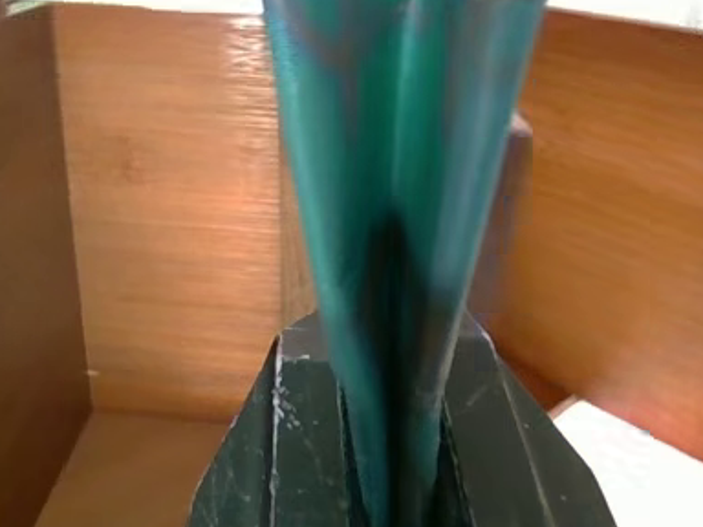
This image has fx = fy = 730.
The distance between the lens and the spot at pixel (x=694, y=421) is 285 mm.
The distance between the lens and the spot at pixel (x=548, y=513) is 62 mm.
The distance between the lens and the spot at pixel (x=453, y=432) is 66 mm.
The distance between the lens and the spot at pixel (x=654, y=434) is 299 mm.
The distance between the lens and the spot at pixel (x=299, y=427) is 65 mm.
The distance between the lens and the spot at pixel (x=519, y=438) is 67 mm.
